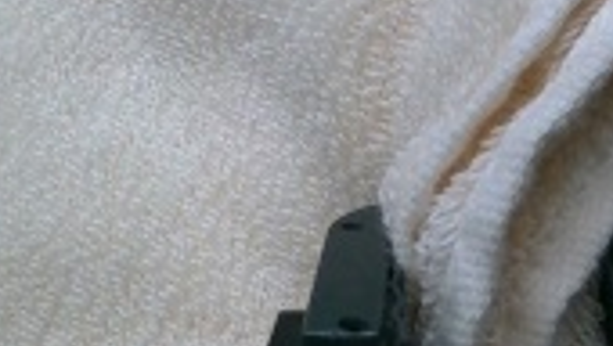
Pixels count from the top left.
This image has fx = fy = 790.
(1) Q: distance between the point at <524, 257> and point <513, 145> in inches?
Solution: 0.5 inches
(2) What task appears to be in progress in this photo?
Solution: Handling a piece of fabric
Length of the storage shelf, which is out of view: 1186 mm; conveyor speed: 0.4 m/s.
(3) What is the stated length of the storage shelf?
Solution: 1186 mm
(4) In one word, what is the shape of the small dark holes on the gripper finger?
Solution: Round
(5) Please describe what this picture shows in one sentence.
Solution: The picture is a close-up of pale, cream-coloured textured fabric with folds on the right, and a dark gripper finger reaching in from the bottom edge.
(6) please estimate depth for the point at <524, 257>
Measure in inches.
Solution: 3.1 inches
